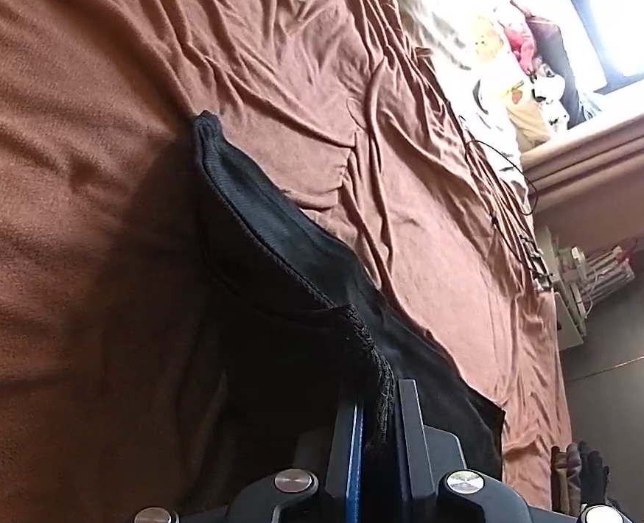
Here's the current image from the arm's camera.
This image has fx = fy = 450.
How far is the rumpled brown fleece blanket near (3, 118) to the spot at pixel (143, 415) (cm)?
17.0
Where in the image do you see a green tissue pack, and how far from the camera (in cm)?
No green tissue pack in view
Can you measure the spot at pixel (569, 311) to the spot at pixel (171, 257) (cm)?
177.4
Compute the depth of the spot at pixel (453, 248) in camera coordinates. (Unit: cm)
67.9
